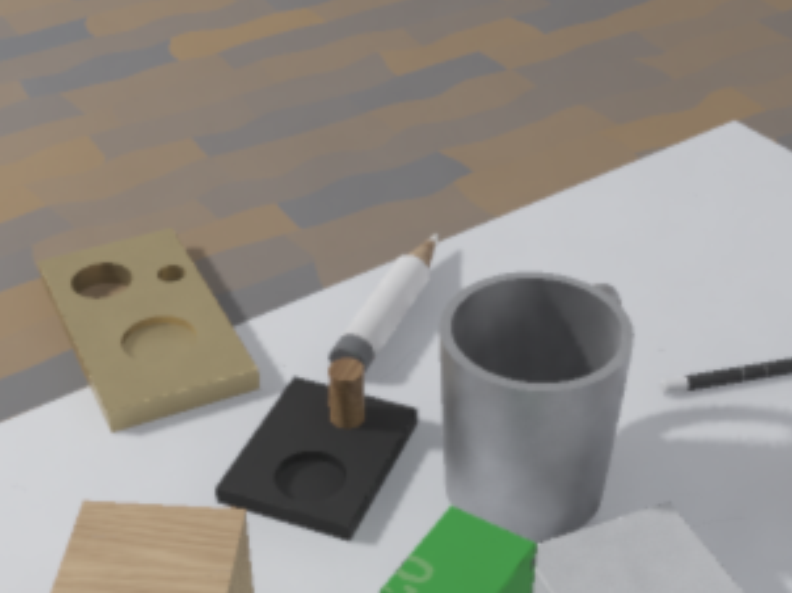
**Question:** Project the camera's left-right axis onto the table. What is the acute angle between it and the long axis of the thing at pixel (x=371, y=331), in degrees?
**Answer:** 67°

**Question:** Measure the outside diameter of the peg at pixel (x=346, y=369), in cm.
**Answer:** 1.5 cm

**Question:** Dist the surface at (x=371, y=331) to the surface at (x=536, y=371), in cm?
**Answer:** 8.7 cm

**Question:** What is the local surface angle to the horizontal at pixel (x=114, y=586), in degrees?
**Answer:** 0°

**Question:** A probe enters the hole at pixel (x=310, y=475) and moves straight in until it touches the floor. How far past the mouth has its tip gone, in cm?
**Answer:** 0.5 cm

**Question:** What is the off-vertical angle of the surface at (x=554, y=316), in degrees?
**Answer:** 2°

